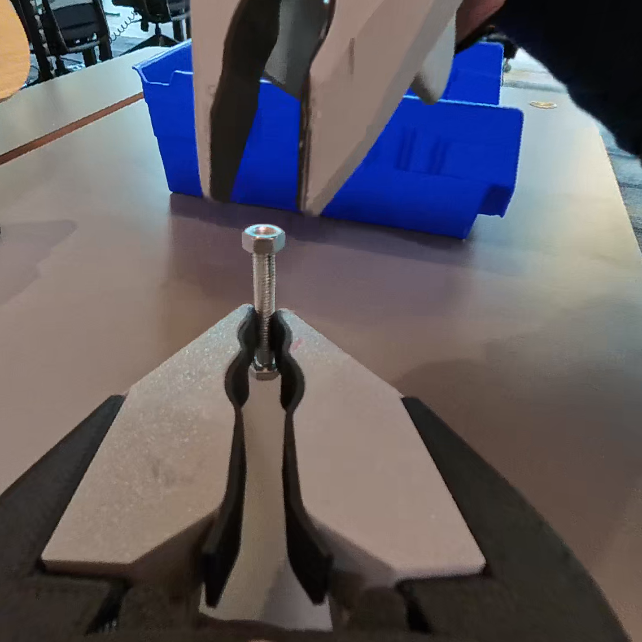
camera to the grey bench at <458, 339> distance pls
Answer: 11.7 in.
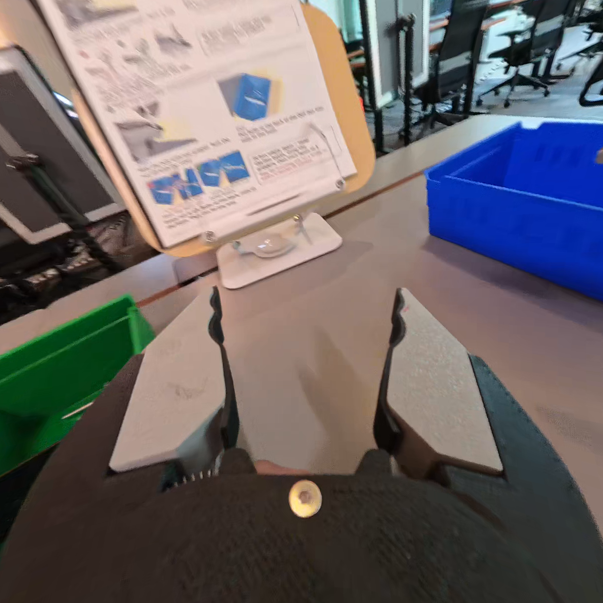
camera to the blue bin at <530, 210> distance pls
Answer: 11.5 in.
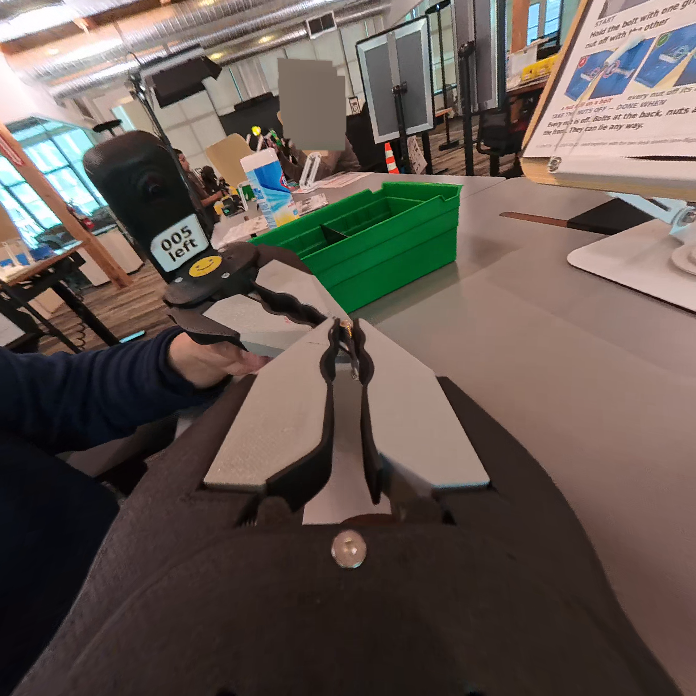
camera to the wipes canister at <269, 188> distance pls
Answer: 26.9 in.
